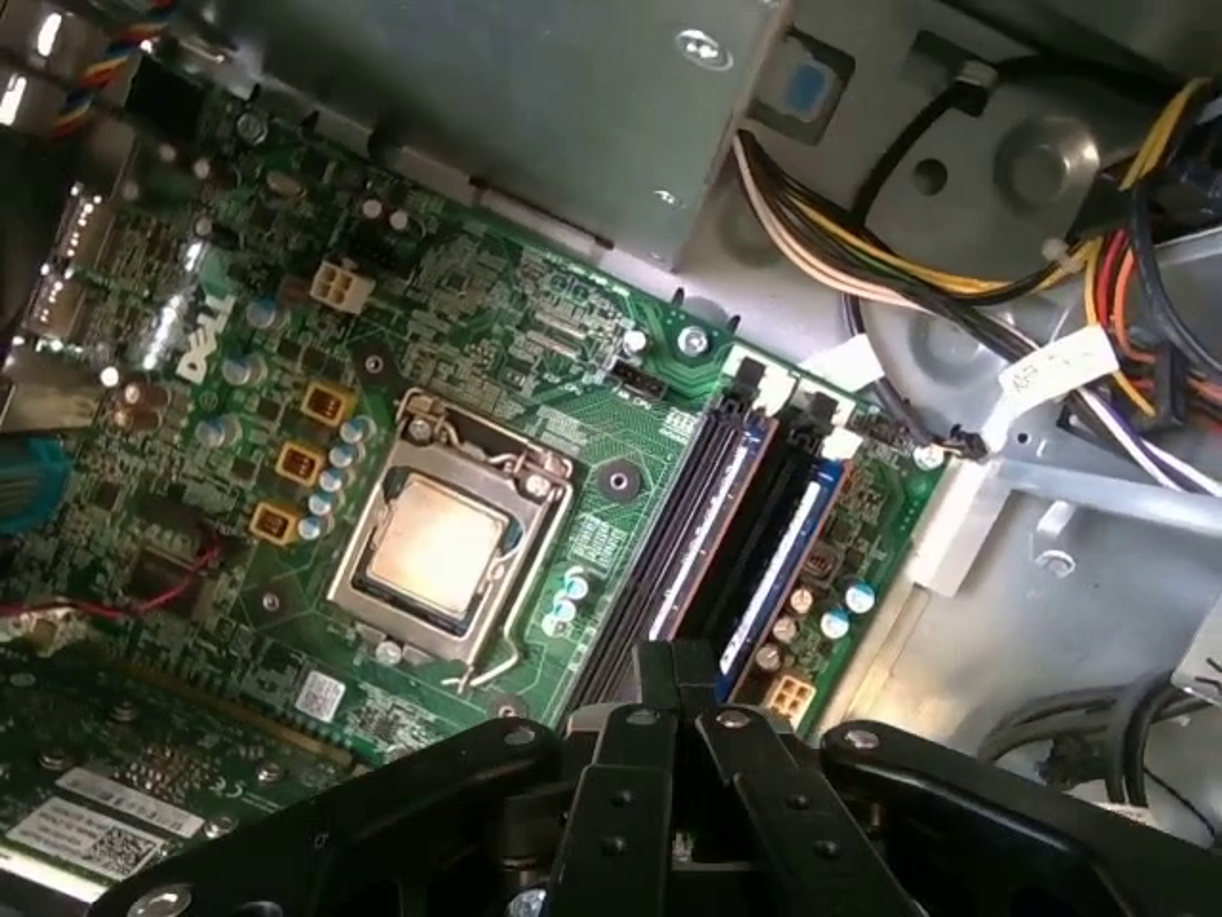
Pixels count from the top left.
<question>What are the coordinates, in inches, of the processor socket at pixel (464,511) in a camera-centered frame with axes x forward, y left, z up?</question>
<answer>8.1, 1.6, -0.5</answer>
